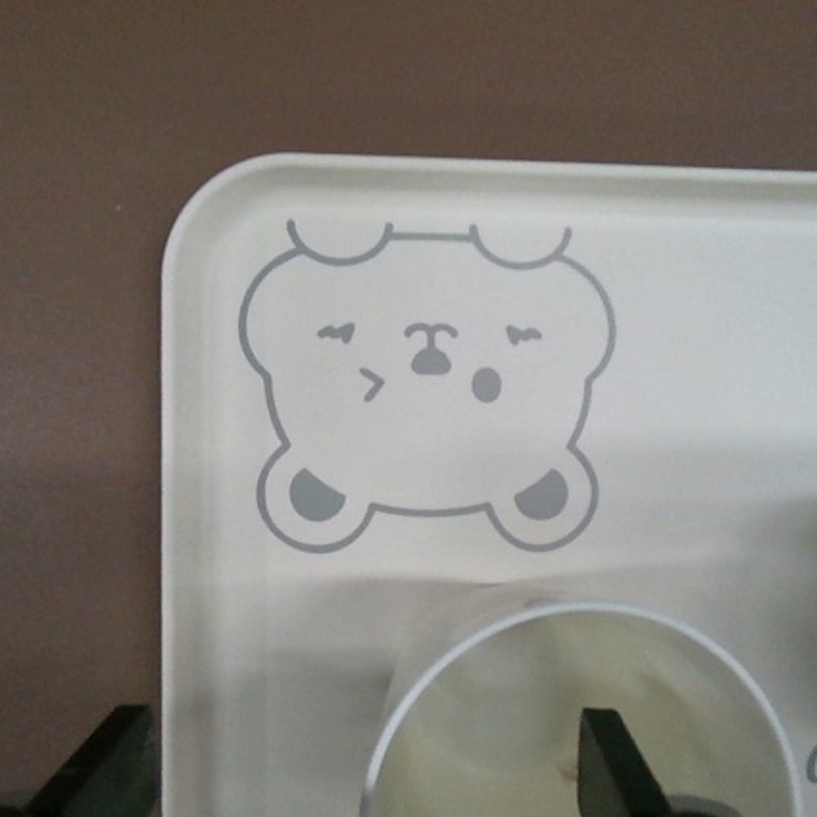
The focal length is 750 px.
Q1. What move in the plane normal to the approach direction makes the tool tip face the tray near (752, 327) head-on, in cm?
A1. 10.7 centimetres to the right; 9.8 centimetres up.

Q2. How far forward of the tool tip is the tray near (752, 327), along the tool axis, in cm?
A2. 5.7 centimetres.

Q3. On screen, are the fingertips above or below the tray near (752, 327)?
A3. Below.

